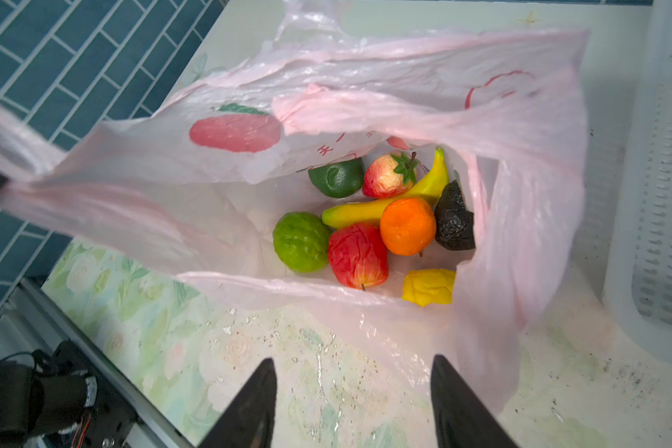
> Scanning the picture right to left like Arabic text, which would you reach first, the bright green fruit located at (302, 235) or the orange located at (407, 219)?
The orange.
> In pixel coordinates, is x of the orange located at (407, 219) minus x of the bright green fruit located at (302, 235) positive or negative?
Positive.
